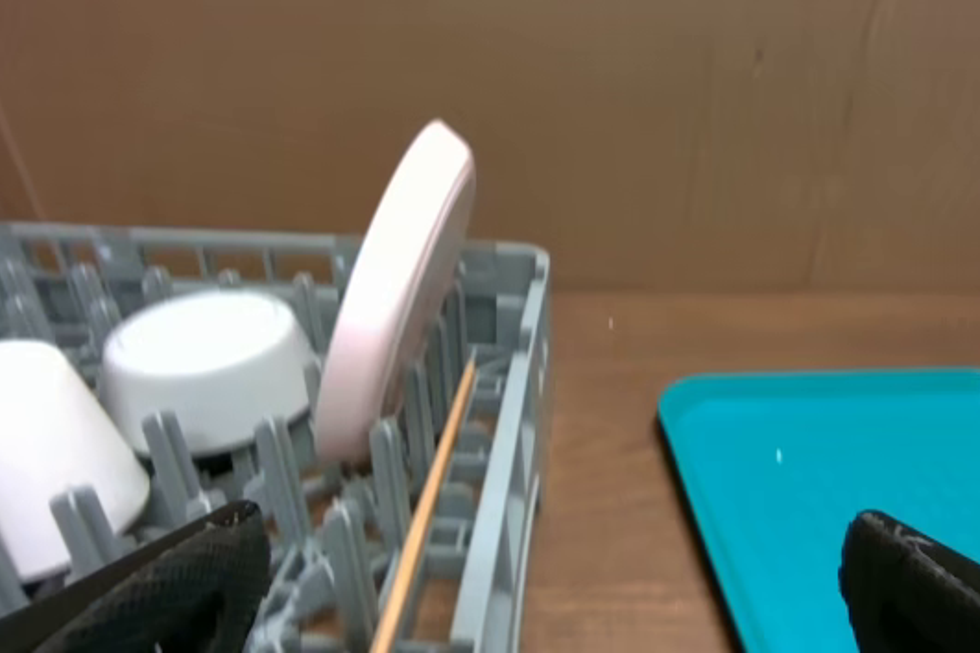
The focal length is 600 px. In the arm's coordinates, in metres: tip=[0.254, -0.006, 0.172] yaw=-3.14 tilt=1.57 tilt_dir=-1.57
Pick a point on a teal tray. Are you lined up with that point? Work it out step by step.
Teal tray: at (956, 449)
Going straight down, the gripper lands: below the image
Error right in the image ≈ 0.279 m
Error up in the image ≈ 0.259 m
Image right, in the arm's axes = (cos(yaw), sin(yaw)) = (cos(-3.14), sin(-3.14)) = (-1.000, -0.002)
Image up, in the arm's axes = (-sin(yaw), cos(yaw)) = (0.002, -1.000)
Move = error right × image right + error up × image up = 0.279 × (-1.000, -0.002) + 0.259 × (0.002, -1.000) = (-0.278, -0.260) m
Goal = tip + move = (0.254, -0.006) + (-0.278, -0.260) = (-0.024, -0.266) m
Length of the move = √((-0.278)² + (-0.260)²) = 0.381 m
Lined up (within 0.02 m)? 0.381 ≥ 0.02, so no
